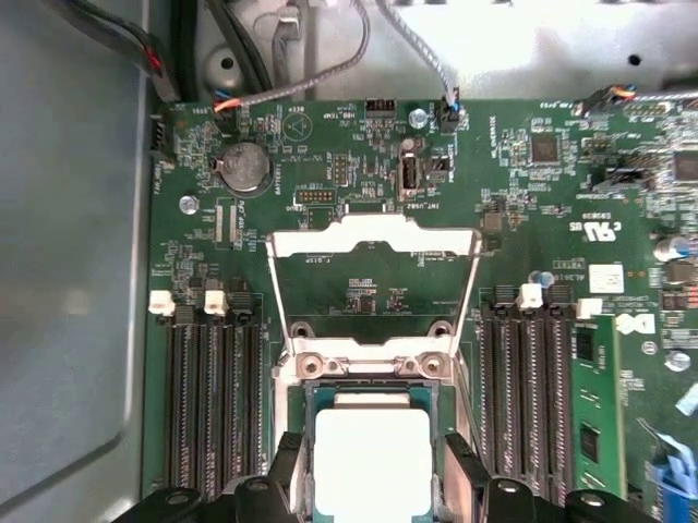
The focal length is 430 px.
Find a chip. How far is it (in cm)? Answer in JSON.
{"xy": [543, 144], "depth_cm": 17.6}
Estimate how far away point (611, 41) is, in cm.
19.4
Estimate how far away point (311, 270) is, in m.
0.174
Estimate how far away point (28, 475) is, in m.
0.115
